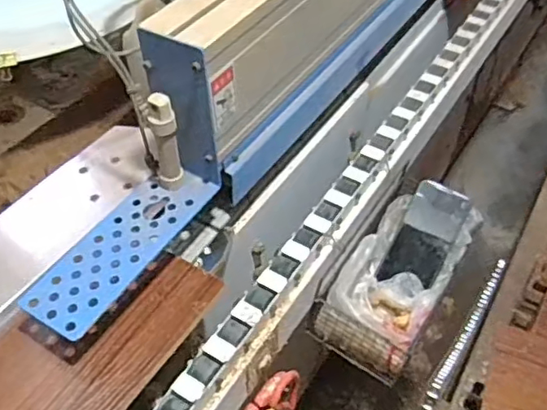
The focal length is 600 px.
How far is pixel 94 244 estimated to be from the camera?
2.040ft

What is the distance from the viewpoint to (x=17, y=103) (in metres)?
2.430

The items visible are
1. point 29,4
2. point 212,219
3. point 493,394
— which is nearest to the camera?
point 493,394

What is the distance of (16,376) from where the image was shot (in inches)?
22.72

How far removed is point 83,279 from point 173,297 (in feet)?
0.311

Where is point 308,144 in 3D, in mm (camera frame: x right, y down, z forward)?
(49, -85, 835)

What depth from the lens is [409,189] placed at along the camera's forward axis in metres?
0.894

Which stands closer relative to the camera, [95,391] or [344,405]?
[95,391]

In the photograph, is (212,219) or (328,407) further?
(328,407)

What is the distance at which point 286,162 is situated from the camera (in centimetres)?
79.3

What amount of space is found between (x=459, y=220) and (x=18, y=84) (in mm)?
2113

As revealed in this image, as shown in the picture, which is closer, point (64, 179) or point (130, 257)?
point (130, 257)

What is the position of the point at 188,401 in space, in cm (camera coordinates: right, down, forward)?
(-8.1, 18.7, 56.9)

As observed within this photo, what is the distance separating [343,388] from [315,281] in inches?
36.49

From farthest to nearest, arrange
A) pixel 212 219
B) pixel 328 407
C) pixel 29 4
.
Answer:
1. pixel 328 407
2. pixel 29 4
3. pixel 212 219

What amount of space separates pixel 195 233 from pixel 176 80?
0.194m

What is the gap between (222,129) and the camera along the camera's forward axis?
62.6 cm

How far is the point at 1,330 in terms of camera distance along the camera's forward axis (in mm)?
602

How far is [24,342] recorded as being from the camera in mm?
598

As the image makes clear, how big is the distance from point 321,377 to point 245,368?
0.975 meters

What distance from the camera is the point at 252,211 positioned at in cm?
74.6

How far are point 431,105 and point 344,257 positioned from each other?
307 millimetres

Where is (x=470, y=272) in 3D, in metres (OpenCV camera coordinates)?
(0.667, 0.230, 2.018)
